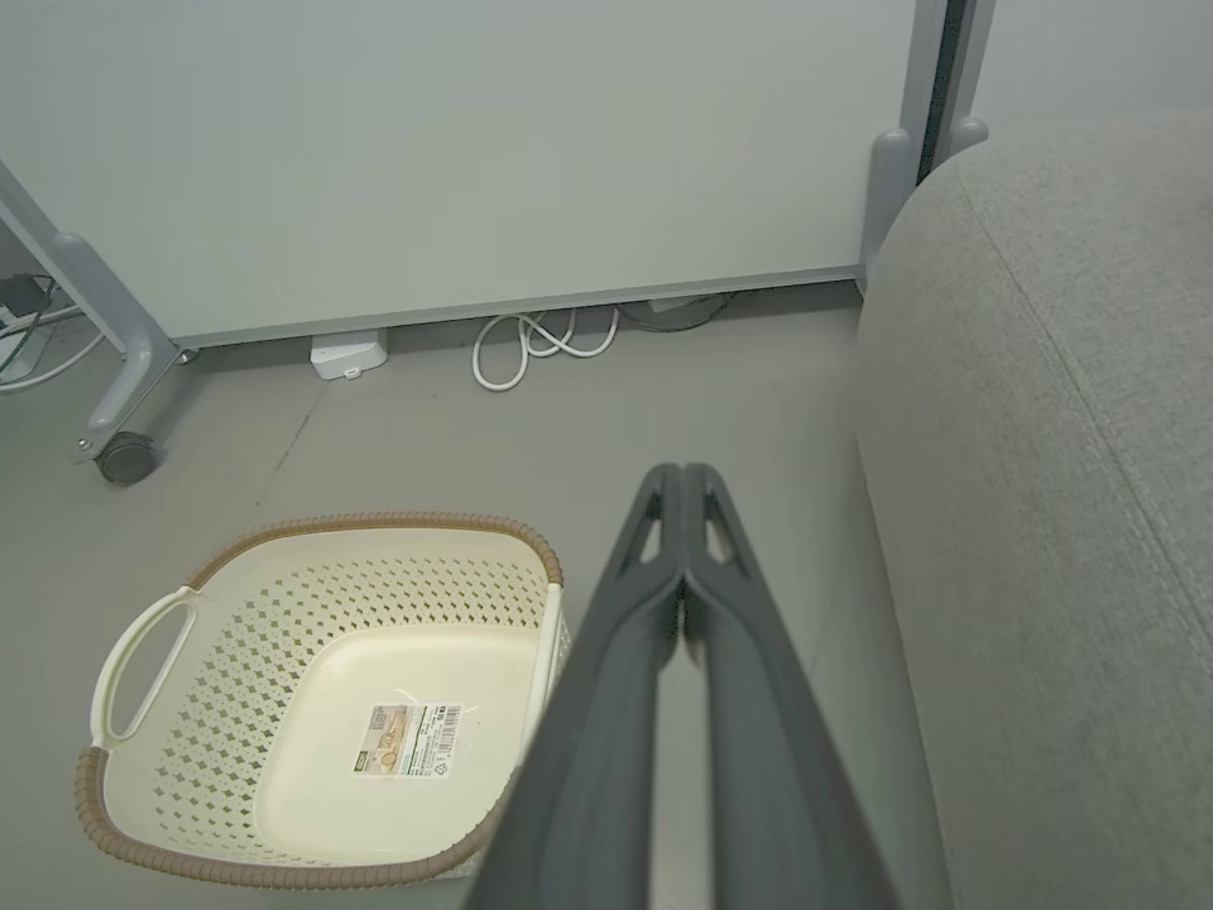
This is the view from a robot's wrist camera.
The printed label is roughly 0.06 m across.
